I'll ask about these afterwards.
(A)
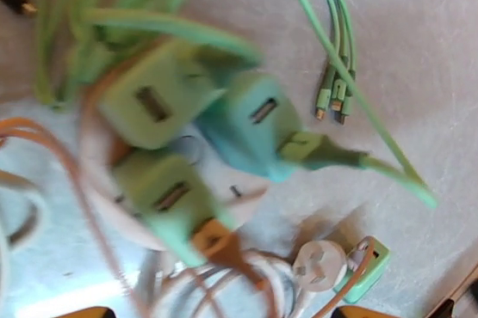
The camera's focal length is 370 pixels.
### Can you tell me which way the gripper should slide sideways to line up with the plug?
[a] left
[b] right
b

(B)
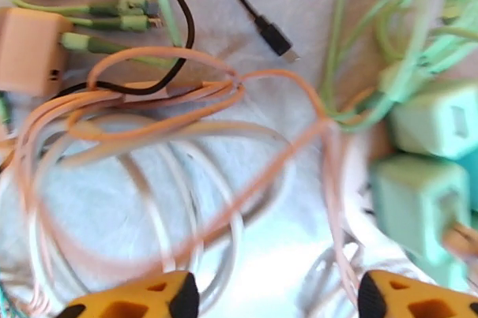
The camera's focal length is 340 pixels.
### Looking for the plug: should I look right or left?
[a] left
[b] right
a

